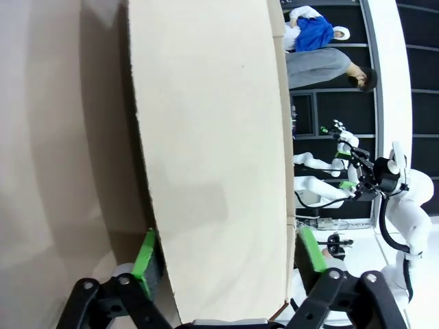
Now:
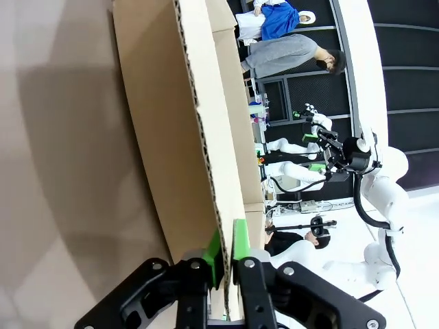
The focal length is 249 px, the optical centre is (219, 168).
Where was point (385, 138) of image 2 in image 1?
[408, 162]
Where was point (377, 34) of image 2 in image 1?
[408, 55]
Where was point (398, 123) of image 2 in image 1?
[422, 147]
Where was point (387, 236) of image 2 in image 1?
[405, 260]
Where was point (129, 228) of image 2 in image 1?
hidden
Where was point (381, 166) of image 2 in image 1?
[408, 189]
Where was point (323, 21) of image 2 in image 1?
[356, 38]
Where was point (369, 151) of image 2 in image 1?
[398, 173]
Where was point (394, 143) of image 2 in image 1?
[417, 166]
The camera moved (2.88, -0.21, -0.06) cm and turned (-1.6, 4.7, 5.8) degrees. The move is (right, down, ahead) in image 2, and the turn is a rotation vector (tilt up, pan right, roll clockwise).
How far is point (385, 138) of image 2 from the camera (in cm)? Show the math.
Match in image 1: (408, 162)
Lens distortion: too large to triangulate
Depth: about 398.7 cm
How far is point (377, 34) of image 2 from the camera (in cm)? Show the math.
Match in image 1: (408, 55)
Lens distortion: too large to triangulate
Depth: about 335.9 cm
